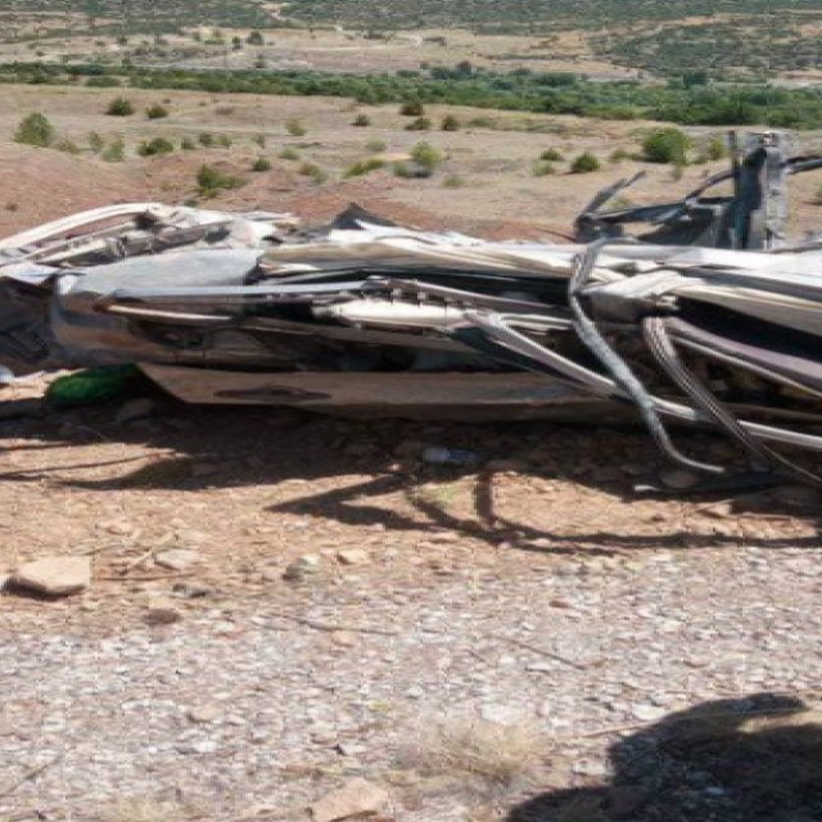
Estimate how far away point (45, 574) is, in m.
4.828
